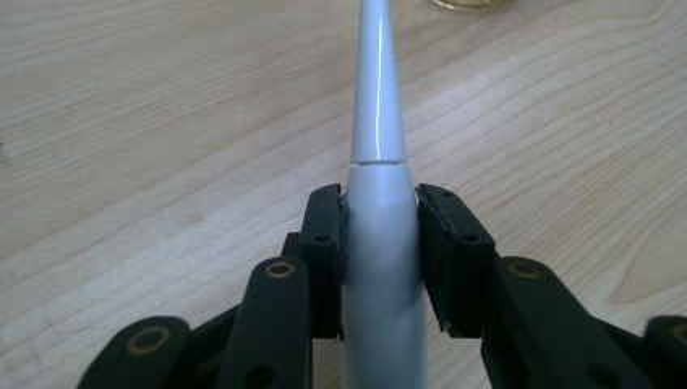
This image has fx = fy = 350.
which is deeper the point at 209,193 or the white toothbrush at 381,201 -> the point at 209,193
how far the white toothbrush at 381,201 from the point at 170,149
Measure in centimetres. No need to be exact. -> 9 centimetres
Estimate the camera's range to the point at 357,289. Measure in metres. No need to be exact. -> 0.09 metres
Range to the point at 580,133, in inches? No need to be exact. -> 6 inches
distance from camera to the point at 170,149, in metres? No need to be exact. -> 0.14 metres
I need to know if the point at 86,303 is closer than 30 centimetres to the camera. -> yep
